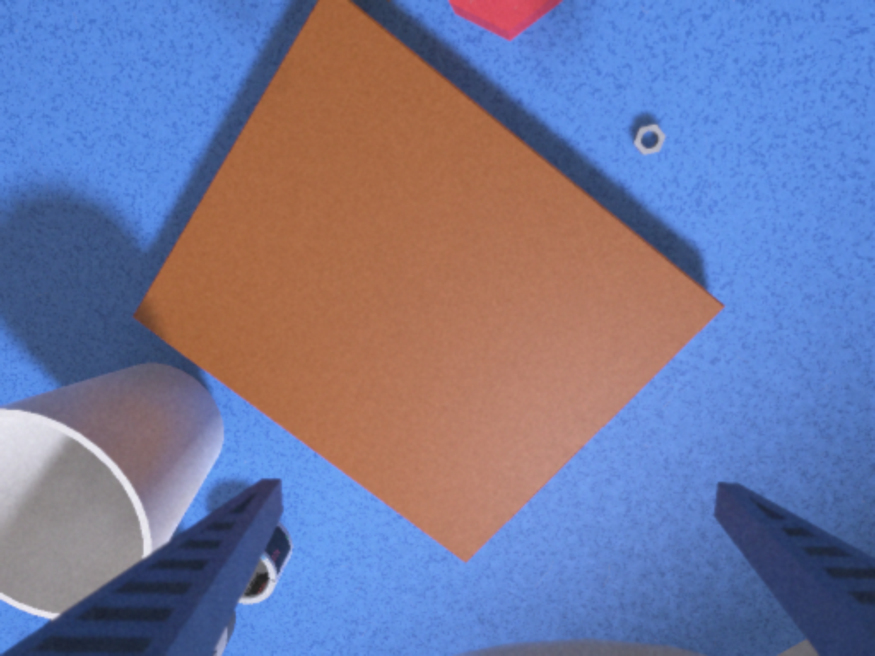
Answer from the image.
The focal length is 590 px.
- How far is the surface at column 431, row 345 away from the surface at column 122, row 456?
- Approx. 11.7 centimeters
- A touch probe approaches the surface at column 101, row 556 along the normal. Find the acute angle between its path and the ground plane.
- Approx. 10°
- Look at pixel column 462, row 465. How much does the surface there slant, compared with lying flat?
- Approx. 0°
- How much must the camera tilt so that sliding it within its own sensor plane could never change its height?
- Approx. 19°
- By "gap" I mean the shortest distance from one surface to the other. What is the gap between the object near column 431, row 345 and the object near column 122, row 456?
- Approx. 1.7 centimeters
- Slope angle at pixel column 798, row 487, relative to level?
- Approx. 0°
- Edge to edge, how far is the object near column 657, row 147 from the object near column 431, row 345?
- Approx. 2.3 centimeters
